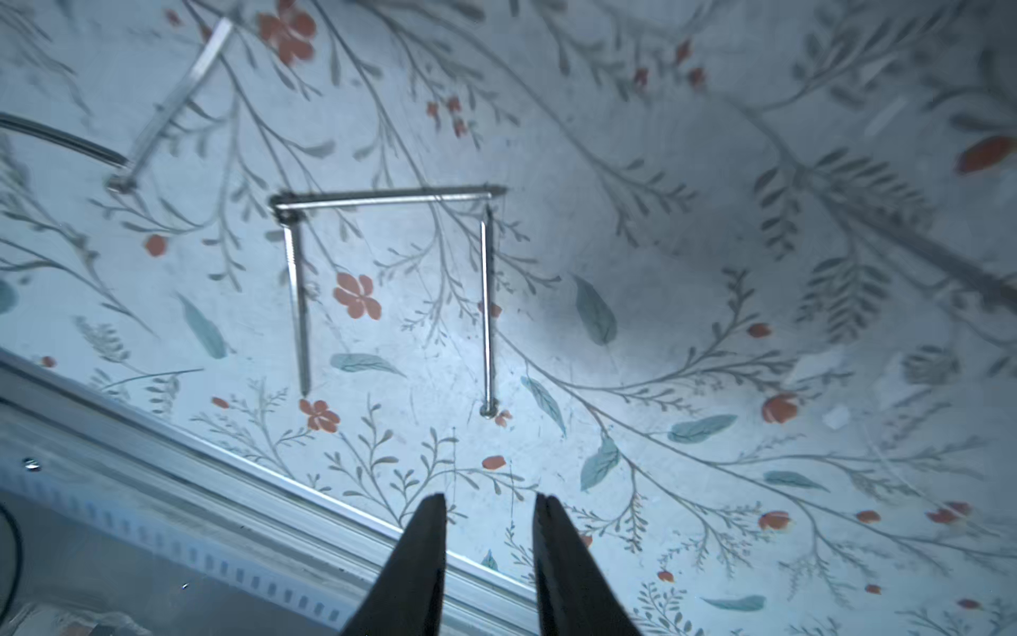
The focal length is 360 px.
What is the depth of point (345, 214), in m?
0.12
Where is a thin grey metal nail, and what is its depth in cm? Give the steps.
Pixel: (489, 409)
Edges: (488, 205), (488, 418)
Span in pixels = 418 - 205 = 213 px
Actual span: about 7.8 cm
Distance from the camera = focal length * actual span / span in pixels = 360 * 7.8 / 213 = 13.2 cm
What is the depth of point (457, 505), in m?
0.17
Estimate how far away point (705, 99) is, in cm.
9.1
